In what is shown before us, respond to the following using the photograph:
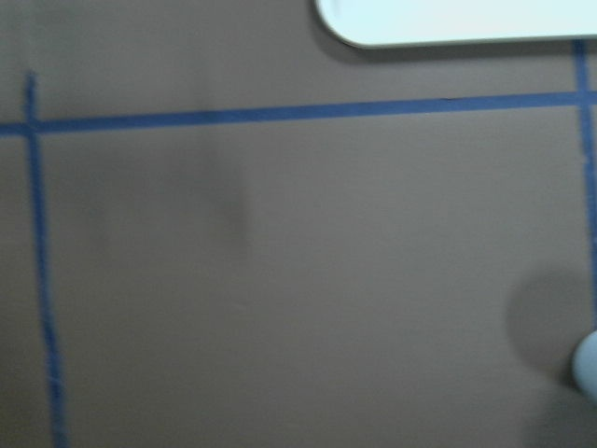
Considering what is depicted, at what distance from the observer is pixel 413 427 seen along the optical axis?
314 millimetres

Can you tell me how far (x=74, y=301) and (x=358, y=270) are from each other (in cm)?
20.8

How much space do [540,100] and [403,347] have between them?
0.205 meters

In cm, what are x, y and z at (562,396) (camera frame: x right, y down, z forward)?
(19.1, 12.3, 31.4)

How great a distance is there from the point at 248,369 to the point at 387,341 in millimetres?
103

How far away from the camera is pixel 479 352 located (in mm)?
314

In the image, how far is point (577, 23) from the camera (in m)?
0.310

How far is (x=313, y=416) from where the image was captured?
0.315m

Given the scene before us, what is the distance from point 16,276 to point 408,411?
0.302 meters

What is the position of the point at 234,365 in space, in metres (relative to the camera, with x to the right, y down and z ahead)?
(-0.047, 0.101, 0.315)

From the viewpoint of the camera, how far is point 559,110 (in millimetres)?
313

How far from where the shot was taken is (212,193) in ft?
1.031

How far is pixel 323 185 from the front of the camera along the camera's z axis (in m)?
0.314

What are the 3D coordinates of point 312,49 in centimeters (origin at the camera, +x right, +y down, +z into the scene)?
(1.0, -12.8, 31.3)

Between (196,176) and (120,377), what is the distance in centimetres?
15.6

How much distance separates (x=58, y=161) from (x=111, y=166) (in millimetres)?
39

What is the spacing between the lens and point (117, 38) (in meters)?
0.315

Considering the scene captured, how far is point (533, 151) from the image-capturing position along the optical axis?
1.027 feet
